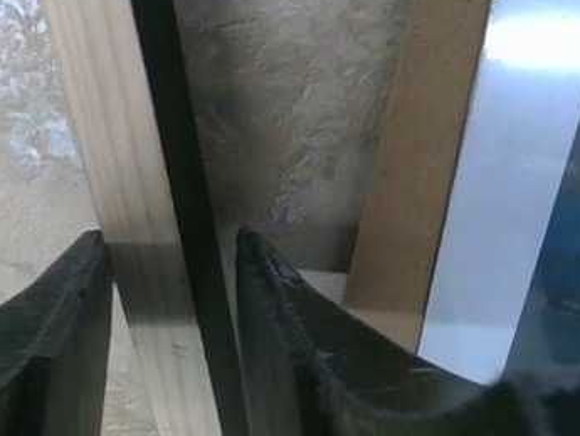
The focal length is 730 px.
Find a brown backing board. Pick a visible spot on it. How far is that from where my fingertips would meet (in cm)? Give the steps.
Where the fingertips would meet: at (175, 252), depth: about 14.8 cm
Brown backing board: at (426, 113), depth: about 12.3 cm
Forward = object depth - fingertip depth = 12.3 - 14.8 = -2.5 cm
Right of the fingertips: about 4.2 cm
Down from the fingertips: about -2.8 cm
Total distance = sqrt(forward^2 + right^2 + down^2) = sqrt((-2.5)^2 + 4.2^2 + (-2.8)^2) = 5.6 cm
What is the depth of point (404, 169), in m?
0.129
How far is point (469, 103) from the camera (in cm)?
11.9
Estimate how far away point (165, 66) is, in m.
0.125
